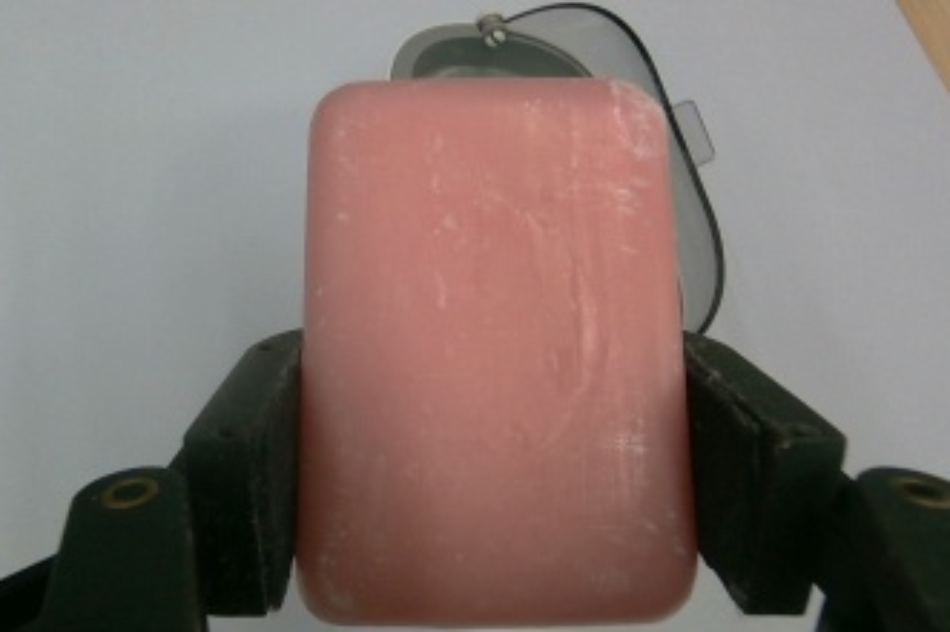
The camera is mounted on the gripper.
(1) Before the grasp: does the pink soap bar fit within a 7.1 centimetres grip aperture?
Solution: Yes.
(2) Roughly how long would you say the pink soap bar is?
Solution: 7.5 centimetres.
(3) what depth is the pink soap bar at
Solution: 8.2 centimetres.
